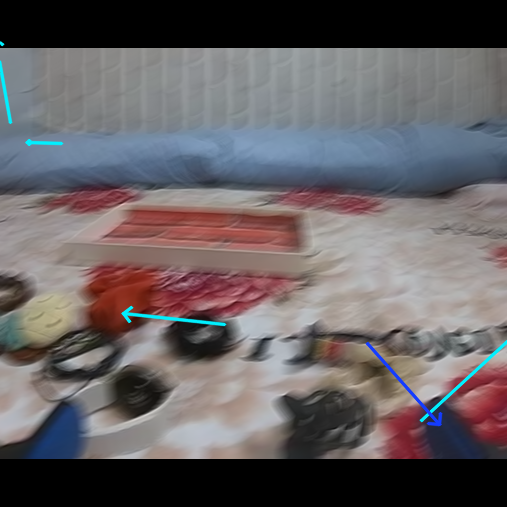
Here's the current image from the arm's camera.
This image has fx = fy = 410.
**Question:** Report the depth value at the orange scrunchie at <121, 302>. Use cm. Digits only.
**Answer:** 33.5

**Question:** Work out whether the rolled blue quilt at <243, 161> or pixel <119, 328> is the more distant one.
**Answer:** rolled blue quilt at <243, 161>

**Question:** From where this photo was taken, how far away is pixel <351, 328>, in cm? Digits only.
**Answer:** 39.2

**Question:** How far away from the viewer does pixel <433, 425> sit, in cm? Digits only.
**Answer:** 9.8

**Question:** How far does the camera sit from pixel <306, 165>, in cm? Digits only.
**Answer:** 106.4

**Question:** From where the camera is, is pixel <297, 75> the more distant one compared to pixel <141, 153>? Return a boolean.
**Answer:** true

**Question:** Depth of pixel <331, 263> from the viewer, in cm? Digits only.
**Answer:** 55.9

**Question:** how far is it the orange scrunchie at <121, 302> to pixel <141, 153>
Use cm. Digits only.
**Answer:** 82.8

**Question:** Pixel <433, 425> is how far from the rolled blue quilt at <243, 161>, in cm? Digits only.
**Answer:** 102.0

